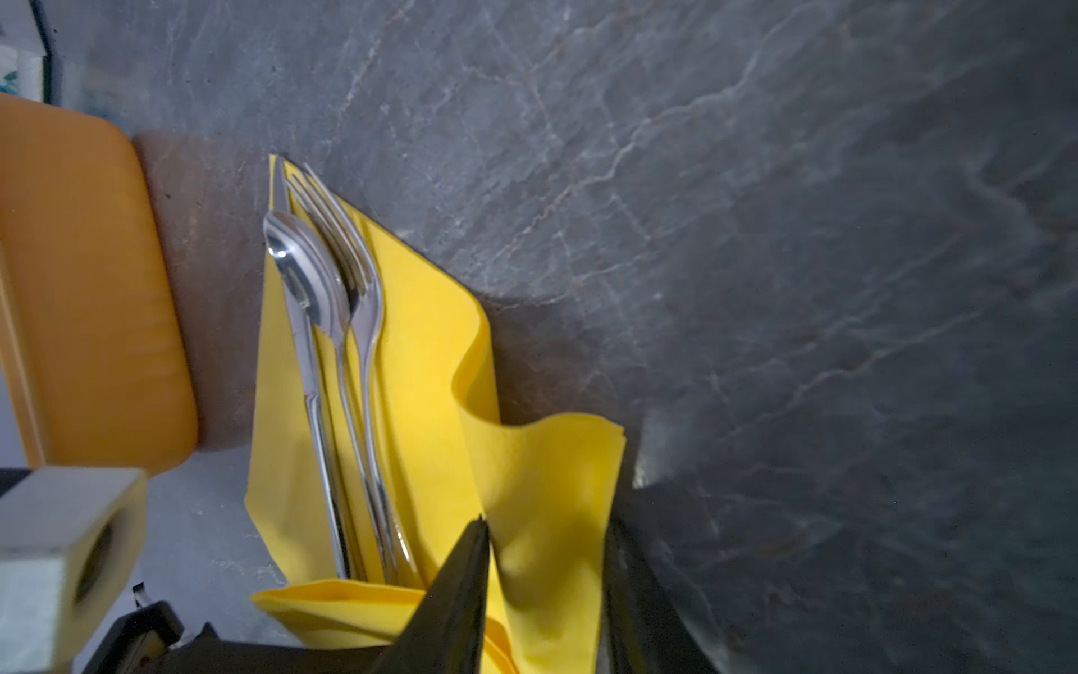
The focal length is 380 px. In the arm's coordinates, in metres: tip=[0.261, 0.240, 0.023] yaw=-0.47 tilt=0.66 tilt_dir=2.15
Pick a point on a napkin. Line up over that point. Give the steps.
Napkin: pixel (533, 476)
Going straight down, the gripper lands at: (540, 540)
Offset right in the image ≈ -0.001 m
Offset up in the image ≈ 0.016 m
Image right, in the arm's axes = (cos(yaw), sin(yaw)) = (cos(-0.47), sin(-0.47)) = (0.892, -0.453)
Image up, in the arm's axes = (-sin(yaw), cos(yaw)) = (0.453, 0.892)
Move = offset right * image right + offset up * image up = -0.001 * (0.892, -0.453) + 0.016 * (0.453, 0.892) = (0.006, 0.015) m
Goal = tip + move = (0.261, 0.240) + (0.006, 0.015) = (0.267, 0.255) m
Length of the move = sqrt(0.006^2 + 0.015^2) = 0.016 m
Lined up already (within 0.02 m)? 0.016 < 0.02, so yes
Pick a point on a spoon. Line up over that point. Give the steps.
Spoon: pixel (301, 256)
Going straight down, the gripper lands at: (540, 540)
Offset right in the image ≈ -0.094 m
Offset up in the image ≈ 0.066 m
Image right, in the arm's axes = (cos(yaw), sin(yaw)) = (cos(-0.47), sin(-0.47)) = (0.892, -0.453)
Image up, in the arm's axes = (-sin(yaw), cos(yaw)) = (0.453, 0.892)
Move = offset right * image right + offset up * image up = -0.094 * (0.892, -0.453) + 0.066 * (0.453, 0.892) = (-0.054, 0.101) m
Goal = tip + move = (0.261, 0.240) + (-0.054, 0.101) = (0.207, 0.341) m
Length of the move = sqrt((-0.054)^2 + 0.101^2) = 0.115 m
Lined up already (within 0.02 m)? 0.115 >= 0.02, so no
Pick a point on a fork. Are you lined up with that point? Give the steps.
Fork: pixel (320, 202)
Going straight down, the gripper lands at: (540, 540)
Offset right in the image ≈ -0.103 m
Offset up in the image ≈ 0.084 m
Image right, in the arm's axes = (cos(yaw), sin(yaw)) = (cos(-0.47), sin(-0.47)) = (0.892, -0.453)
Image up, in the arm's axes = (-sin(yaw), cos(yaw)) = (0.453, 0.892)
Move = offset right * image right + offset up * image up = -0.103 * (0.892, -0.453) + 0.084 * (0.453, 0.892) = (-0.054, 0.122) m
Goal = tip + move = (0.261, 0.240) + (-0.054, 0.122) = (0.207, 0.362) m
Length of the move = sqrt((-0.054)^2 + 0.122^2) = 0.133 m
Lined up (within 0.02 m)? 0.133 >= 0.02, so no
